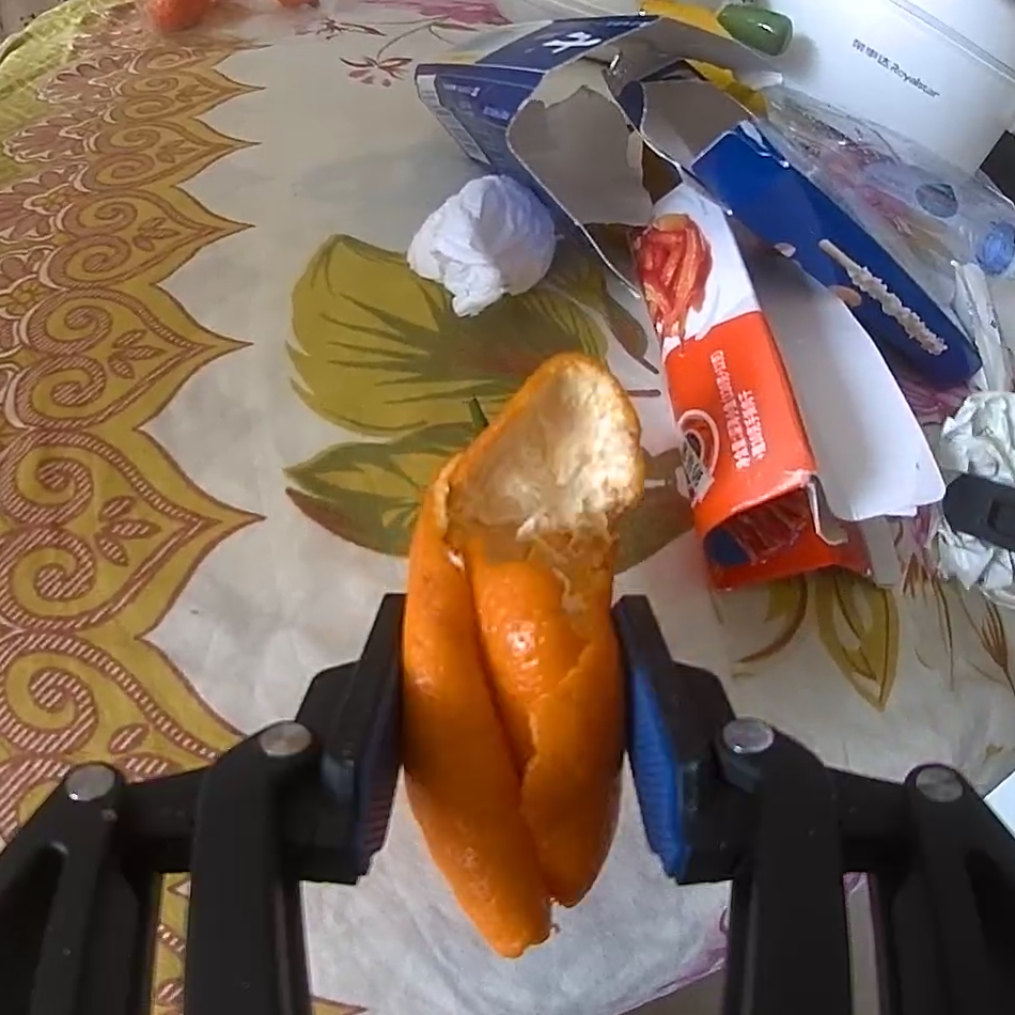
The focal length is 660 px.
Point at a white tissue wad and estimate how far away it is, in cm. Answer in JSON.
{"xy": [485, 243], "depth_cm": 18.9}
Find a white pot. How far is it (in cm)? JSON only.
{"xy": [918, 35], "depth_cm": 28.5}
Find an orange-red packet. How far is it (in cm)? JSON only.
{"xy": [752, 479], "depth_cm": 13.4}
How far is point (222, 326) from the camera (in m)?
0.188
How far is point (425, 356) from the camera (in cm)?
19.7
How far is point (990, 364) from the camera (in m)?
0.223
